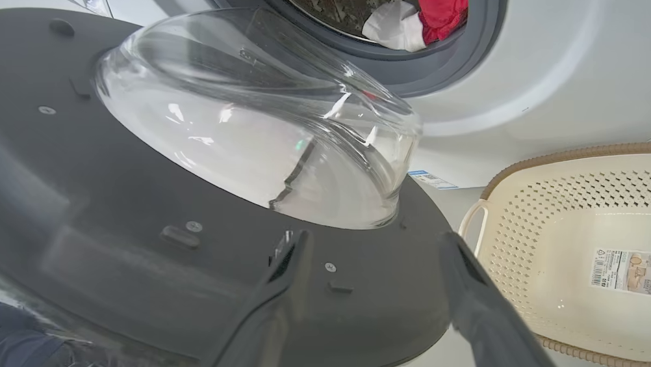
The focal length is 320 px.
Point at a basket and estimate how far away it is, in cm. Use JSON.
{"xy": [612, 239], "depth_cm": 43.8}
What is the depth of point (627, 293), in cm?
39.9
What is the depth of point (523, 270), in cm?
51.7
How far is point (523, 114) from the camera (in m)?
0.37
